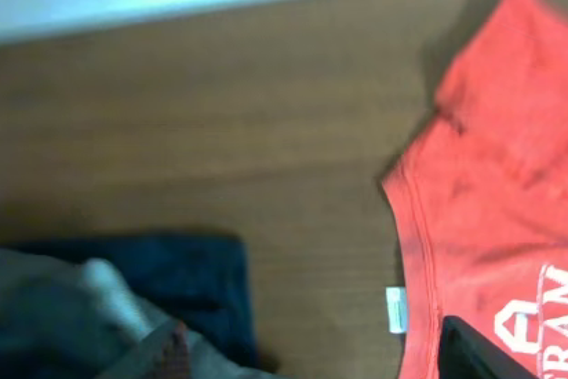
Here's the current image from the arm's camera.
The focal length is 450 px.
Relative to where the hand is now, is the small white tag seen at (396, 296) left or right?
right
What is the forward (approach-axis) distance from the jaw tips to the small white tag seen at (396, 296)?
19.7 cm
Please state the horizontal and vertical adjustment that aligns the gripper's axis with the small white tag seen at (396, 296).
6.0 cm to the right, then 15.6 cm down
